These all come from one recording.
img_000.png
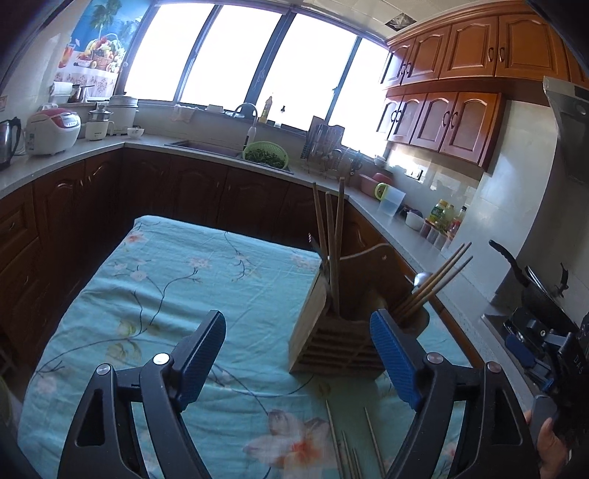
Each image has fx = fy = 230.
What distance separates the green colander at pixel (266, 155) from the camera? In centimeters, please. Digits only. 140.7
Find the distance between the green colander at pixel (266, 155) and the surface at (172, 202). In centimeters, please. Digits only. 67.9
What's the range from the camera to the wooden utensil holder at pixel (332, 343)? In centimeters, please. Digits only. 24.9
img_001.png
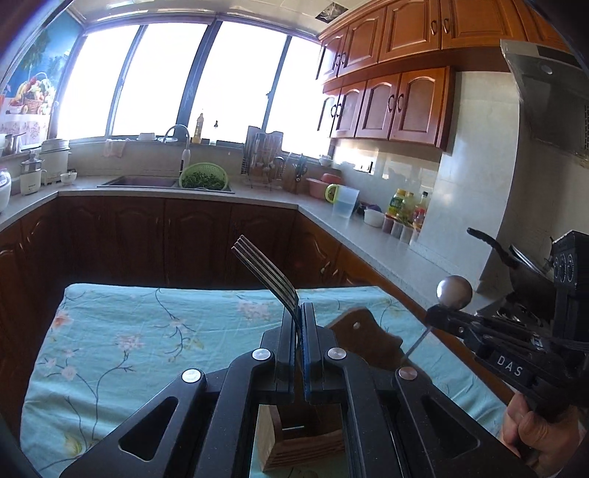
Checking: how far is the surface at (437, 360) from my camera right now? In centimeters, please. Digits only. 32.2
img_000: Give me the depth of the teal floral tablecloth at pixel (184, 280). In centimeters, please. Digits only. 35.4
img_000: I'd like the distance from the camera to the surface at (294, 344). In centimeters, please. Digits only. 29.2
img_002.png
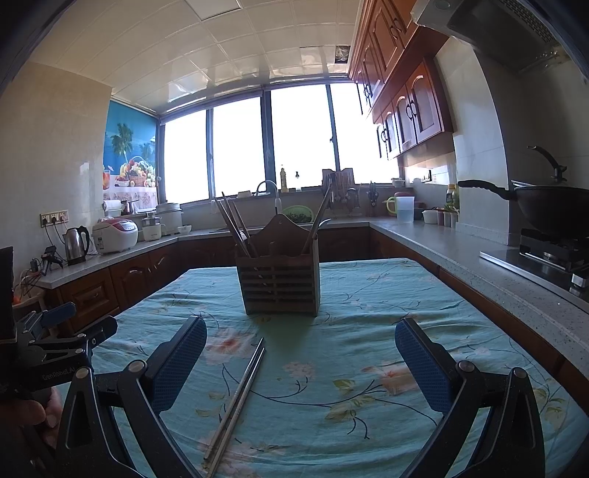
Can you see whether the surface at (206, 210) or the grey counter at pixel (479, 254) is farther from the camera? surface at (206, 210)
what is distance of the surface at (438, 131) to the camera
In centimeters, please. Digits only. 73.7
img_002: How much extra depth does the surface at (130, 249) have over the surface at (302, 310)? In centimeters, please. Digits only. 71.9
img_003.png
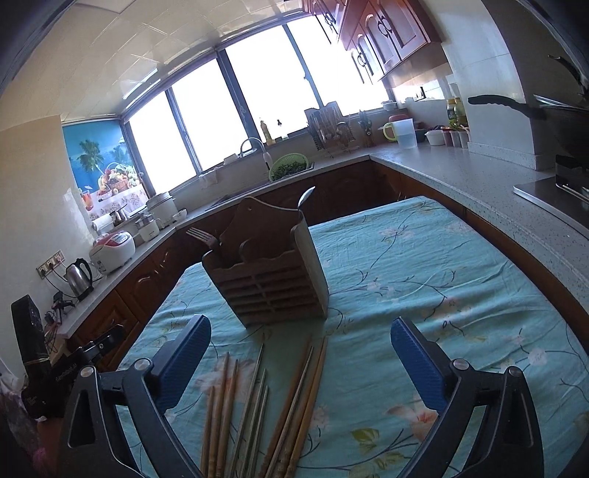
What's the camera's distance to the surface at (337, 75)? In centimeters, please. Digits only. 139.9
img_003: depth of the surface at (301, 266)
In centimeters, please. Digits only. 25.8
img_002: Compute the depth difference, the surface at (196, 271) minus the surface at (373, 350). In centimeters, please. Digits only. 44.8
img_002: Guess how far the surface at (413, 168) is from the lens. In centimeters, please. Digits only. 167.0
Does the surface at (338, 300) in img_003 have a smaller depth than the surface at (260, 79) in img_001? yes
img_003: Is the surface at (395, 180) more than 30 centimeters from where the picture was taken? yes
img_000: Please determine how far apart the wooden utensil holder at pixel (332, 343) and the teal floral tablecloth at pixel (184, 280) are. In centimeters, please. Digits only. 26.1
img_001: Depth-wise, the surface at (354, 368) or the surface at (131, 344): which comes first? surface at (354, 368)
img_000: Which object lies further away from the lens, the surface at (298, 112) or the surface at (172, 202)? surface at (298, 112)
